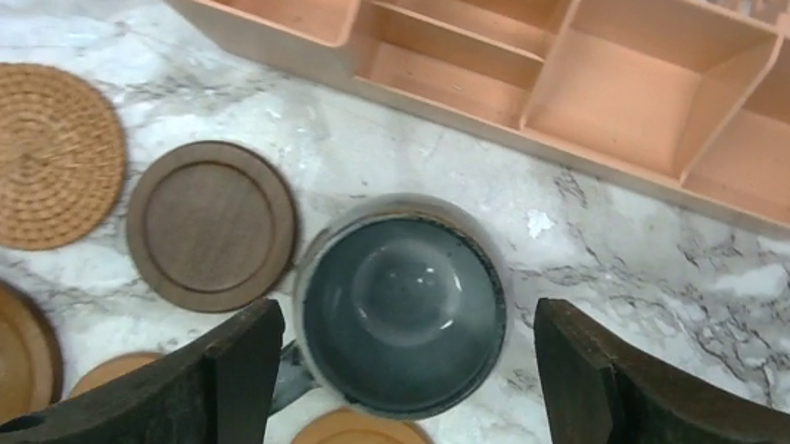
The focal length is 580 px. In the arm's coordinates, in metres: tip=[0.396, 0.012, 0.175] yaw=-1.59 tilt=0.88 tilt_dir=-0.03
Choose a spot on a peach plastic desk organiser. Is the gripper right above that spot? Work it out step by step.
Peach plastic desk organiser: pixel (587, 50)
Going straight down, the gripper lands at: (412, 273)
Error right in the picture ≈ 0.086 m
Error up in the picture ≈ 0.109 m
Picture right, in the arm's axes = (cos(yaw), sin(yaw)) = (cos(-1.59), sin(-1.59)) = (-0.019, -1.000)
Picture up, in the arm's axes = (-sin(yaw), cos(yaw)) = (1.000, -0.019)
Move = error right × picture right + error up × picture up = 0.086 × (-0.019, -1.000) + 0.109 × (1.000, -0.019) = (0.107, -0.088) m
Target = tip + move = (0.396, 0.012) + (0.107, -0.088) = (0.503, -0.076) m
Distance to move = √(0.107² + (-0.088)²) = 0.139 m
Lined up (within 0.02 m)? 0.139 ≥ 0.02, so no
